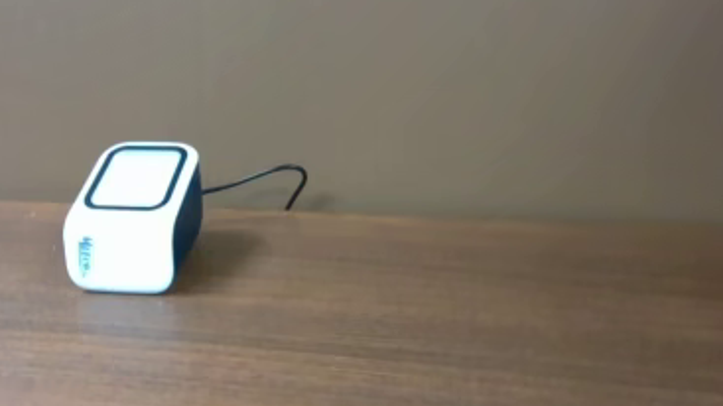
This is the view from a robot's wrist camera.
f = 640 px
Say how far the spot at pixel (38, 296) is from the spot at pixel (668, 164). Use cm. 57.0 cm
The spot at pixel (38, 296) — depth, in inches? 19.5 in
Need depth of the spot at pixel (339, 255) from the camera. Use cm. 56.2 cm
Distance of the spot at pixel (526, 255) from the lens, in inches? 22.2 in
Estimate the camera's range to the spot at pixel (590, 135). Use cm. 61.1 cm
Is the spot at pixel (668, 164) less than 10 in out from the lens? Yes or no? No
